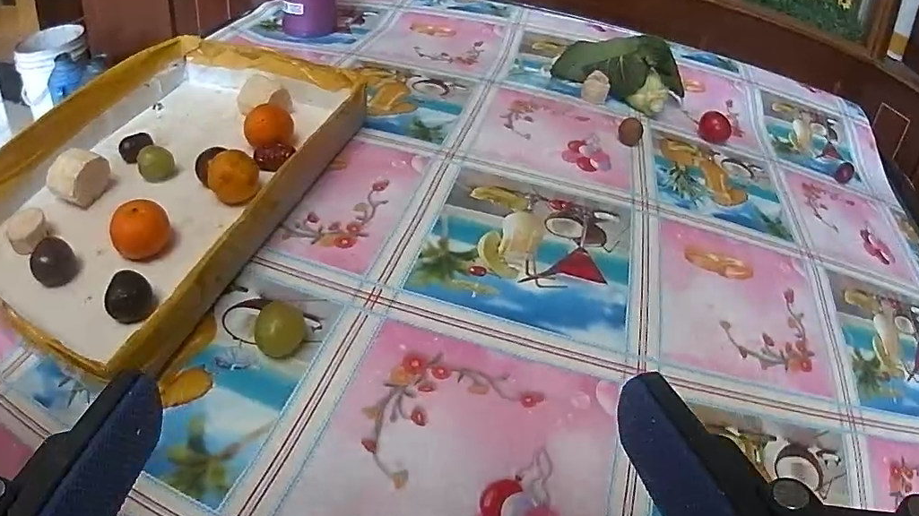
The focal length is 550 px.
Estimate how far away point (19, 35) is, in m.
1.855
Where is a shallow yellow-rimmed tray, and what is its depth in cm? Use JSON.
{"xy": [177, 91], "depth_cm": 45.2}
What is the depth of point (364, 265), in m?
0.306
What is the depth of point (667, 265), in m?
0.314
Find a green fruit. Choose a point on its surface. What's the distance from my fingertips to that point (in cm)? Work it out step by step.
Where the fingertips would meet: pixel (389, 366), depth ≈ 12.9 cm
Green fruit: pixel (281, 330), depth ≈ 24.2 cm
Ahead = object depth − fingertip depth = 24.2 − 12.9 = 11.3 cm
Right of the fingertips ≈ -4.8 cm
Down from the fingertips ≈ 1.6 cm
Total distance = √(ahead² + right² + down²) = √(11.3² + (-4.8)² + 1.6²) = 12.4 cm
